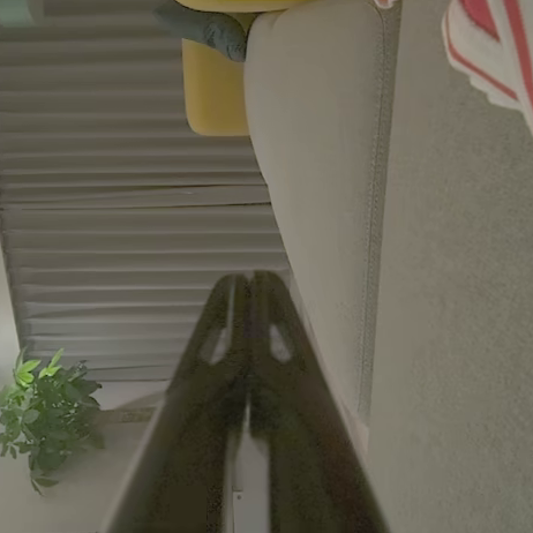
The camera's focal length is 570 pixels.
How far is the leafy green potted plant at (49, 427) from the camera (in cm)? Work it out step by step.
Physical size ~ 73.7 cm
Edge pixels: (45, 366), (53, 483)
Apparent size = sqrt((53 - 45)**2 + (483 - 366)**2) = 117 px
Distance = focal length * physical size / apparent size = 570 * 73.7 / 117 = 359.1 cm
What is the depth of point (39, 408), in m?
3.51
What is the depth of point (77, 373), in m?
3.64
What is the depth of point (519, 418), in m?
0.22
